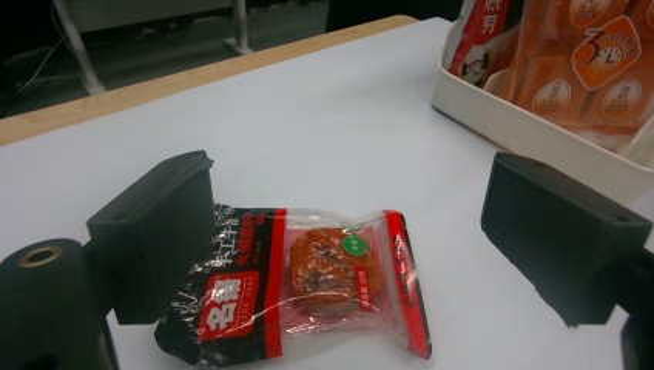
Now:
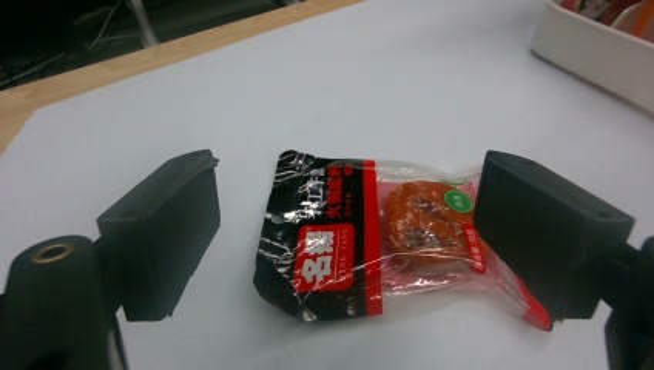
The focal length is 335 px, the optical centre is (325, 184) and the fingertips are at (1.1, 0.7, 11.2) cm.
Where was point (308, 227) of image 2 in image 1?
[217, 276]
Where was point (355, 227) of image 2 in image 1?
[261, 274]
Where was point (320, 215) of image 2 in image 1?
[230, 263]
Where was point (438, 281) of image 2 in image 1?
[332, 321]
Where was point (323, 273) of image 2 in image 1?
[226, 320]
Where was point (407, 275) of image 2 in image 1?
[304, 316]
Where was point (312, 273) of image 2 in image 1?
[216, 321]
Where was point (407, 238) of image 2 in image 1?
[306, 281]
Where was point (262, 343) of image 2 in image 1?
out of view
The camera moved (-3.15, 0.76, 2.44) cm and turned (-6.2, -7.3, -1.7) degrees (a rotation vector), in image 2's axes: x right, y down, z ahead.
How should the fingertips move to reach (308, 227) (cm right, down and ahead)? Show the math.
Match in image 1: (217, 276)
Lens distortion: small
With the camera's turn undone = (217, 276) rotated by (6.2, 7.3, 1.7) degrees = (262, 233)
Parallax in x = 262 - 308 = -46 px
Pixels from centre = 262 - 325 = -63 px
Depth = (focal length * move right - pixels from centre * move ahead) / parallax = (335 * (-3.15) - (-63) * 2.44) / (-46) = (-1055.25 - (-153.72)) / (-46) = -901.53 / (-46) = 19.6 cm
Right of the camera = (x - centre x) * depth / focal length = (308 - 325) * 19.6 / 335 = -1.0 cm
Down from the camera = (y - centre y) * depth / focal length = (227 - 184) * 19.6 / 335 = 2.5 cm
Offset = (right, down, depth) - fingertips = (-1.0, 2.5, 19.6) - (1.1, 0.7, 11.2) = (-2.1, 1.8, 8.4) cm
Between the fingers? no
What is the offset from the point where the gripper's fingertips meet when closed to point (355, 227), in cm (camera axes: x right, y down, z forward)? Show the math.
Match in image 1: (261, 274)
Lens distortion: small
With the camera's turn undone = (261, 274) rotated by (6.2, 7.3, 1.7) degrees = (303, 234)
Parallax in x = 303 - 355 = -52 px
Pixels from centre = 303 - 325 = -22 px
Depth = (focal length * move right - pixels from centre * move ahead) / parallax = (335 * (-3.15) - (-22) * 2.44) / (-52) = (-1055.25 - (-53.68)) / (-52) = -1001.57 / (-52) = 19.3 cm
Right of the camera = (x - centre x) * depth / focal length = (355 - 325) * 19.3 / 335 = 1.7 cm
Down from the camera = (y - centre y) * depth / focal length = (227 - 184) * 19.3 / 335 = 2.5 cm
Offset = (right, down, depth) - fingertips = (1.7, 2.5, 19.3) - (1.1, 0.7, 11.2) = (0.6, 1.8, 8.1) cm
Between the fingers? no
